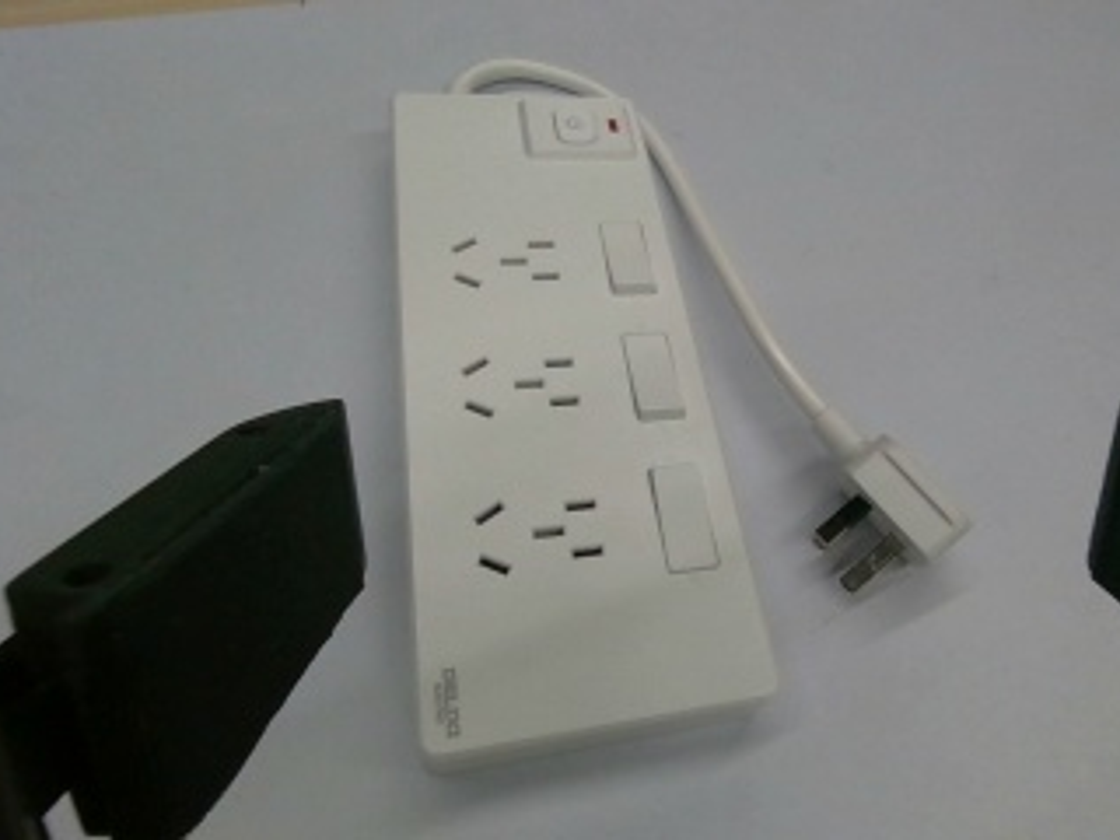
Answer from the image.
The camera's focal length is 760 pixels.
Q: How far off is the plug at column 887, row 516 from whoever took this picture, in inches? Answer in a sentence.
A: From where the picture was taken, the plug at column 887, row 516 is about 8.2 inches away.
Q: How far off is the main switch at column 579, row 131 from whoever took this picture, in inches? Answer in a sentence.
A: From where the picture was taken, the main switch at column 579, row 131 is about 10.2 inches away.
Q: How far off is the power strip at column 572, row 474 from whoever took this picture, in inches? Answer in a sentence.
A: From where the picture was taken, the power strip at column 572, row 474 is about 7.9 inches away.
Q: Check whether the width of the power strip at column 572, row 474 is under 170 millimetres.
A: yes
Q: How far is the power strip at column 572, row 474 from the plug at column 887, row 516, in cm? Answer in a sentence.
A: The straight-line distance between the power strip at column 572, row 474 and the plug at column 887, row 516 is 8.6 centimetres.
